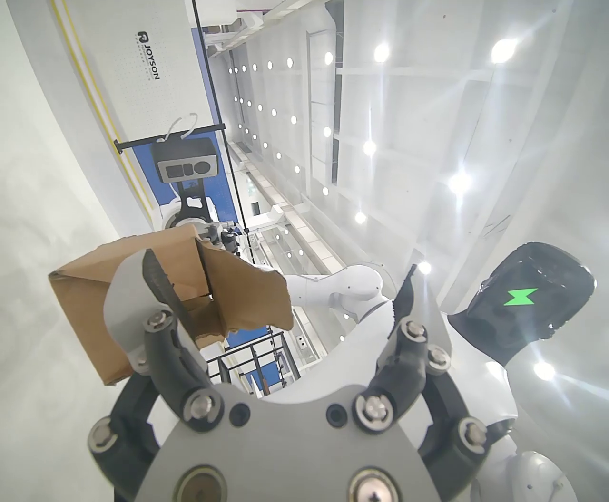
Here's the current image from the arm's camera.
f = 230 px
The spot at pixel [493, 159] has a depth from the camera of 3.04 m.
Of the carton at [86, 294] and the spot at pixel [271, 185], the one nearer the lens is the carton at [86, 294].
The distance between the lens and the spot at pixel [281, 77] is 5.85 m.
